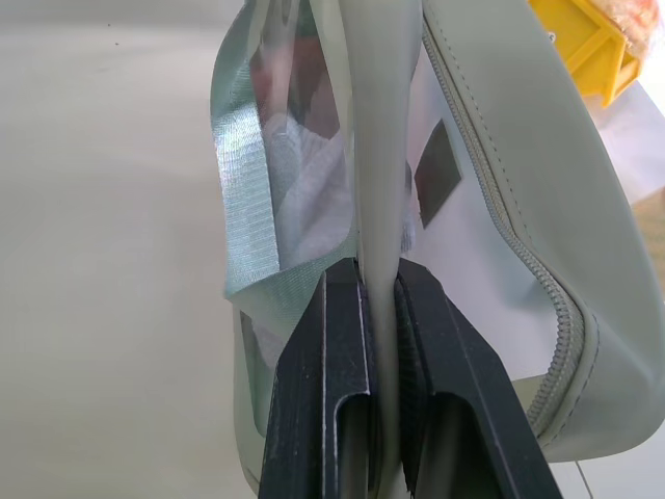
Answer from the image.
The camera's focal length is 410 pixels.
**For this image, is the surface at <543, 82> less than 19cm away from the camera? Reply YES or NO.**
YES

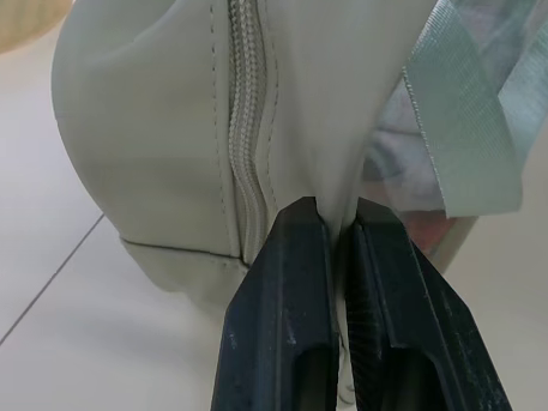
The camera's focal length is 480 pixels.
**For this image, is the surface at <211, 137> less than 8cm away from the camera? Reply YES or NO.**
NO

